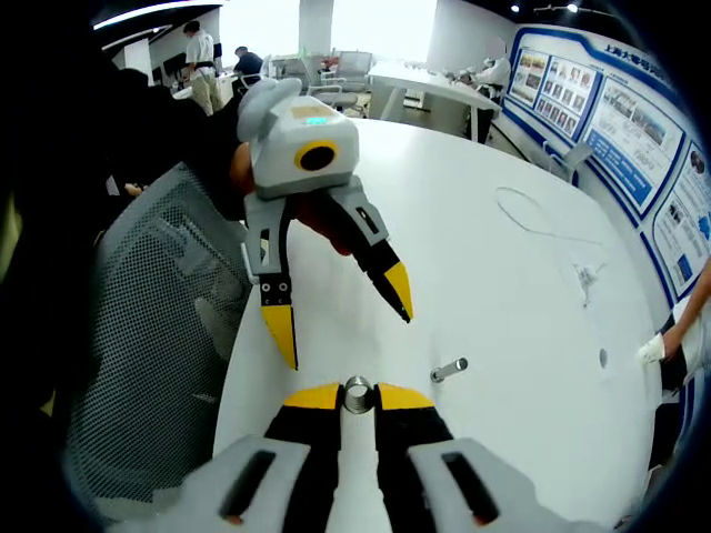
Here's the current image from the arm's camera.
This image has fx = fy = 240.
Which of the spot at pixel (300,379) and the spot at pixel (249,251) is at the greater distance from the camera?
The spot at pixel (300,379).

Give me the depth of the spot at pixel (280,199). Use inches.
6.5 inches.

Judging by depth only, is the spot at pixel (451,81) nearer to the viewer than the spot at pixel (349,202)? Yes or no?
No.

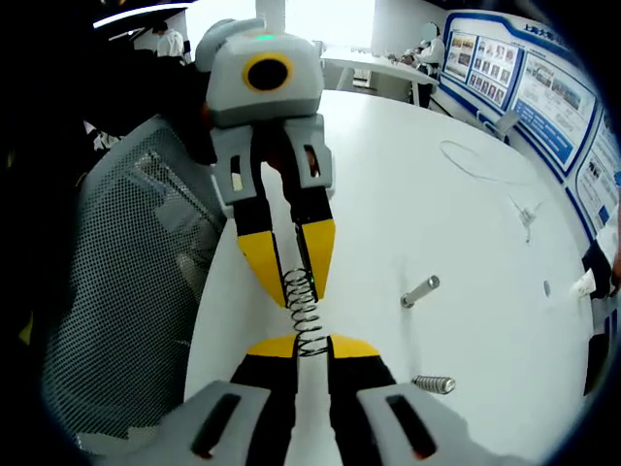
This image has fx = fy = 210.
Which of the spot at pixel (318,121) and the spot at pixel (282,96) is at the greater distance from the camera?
The spot at pixel (318,121).

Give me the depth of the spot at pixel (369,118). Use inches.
17.5 inches.

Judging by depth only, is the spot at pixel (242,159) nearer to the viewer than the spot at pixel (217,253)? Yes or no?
Yes.

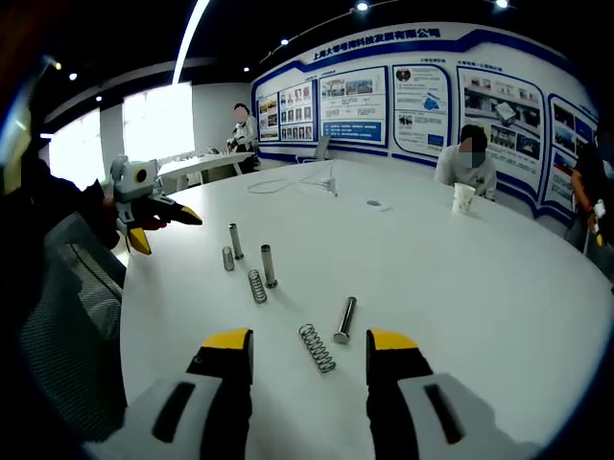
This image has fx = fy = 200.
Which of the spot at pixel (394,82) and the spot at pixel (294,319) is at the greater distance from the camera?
The spot at pixel (394,82).

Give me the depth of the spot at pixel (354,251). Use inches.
12.8 inches.

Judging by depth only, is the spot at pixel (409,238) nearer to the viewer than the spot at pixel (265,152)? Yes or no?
Yes.

